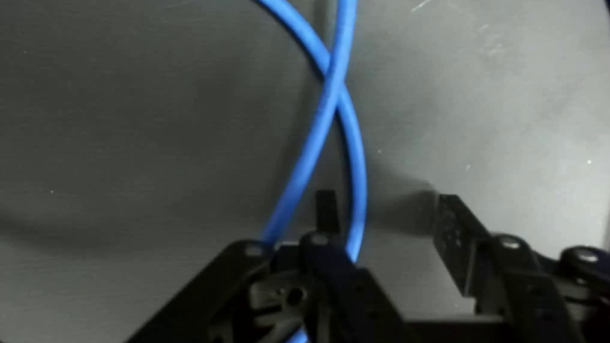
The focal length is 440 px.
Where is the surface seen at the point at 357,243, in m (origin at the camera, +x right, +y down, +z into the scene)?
(0.020, 0.028, 0.173)

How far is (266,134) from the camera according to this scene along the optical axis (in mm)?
167

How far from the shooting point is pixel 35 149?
165 mm

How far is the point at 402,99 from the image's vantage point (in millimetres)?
167

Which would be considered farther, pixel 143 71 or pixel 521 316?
pixel 143 71

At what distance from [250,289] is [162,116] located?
85mm

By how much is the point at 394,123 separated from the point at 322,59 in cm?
3.7

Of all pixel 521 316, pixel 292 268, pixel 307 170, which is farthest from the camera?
pixel 307 170

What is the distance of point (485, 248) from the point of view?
4.97 inches

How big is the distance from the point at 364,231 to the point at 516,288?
8.2 cm

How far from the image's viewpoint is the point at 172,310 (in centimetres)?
9.5

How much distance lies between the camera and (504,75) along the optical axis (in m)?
0.167

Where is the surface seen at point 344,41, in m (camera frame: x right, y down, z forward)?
(0.014, -0.046, 0.154)

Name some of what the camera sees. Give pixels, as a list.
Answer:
- cable (333, 74)

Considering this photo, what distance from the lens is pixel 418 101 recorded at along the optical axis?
0.167 metres

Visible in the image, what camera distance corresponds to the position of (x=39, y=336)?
178 mm

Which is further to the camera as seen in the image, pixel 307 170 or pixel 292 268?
pixel 307 170

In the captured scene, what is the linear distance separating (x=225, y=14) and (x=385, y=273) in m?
0.117
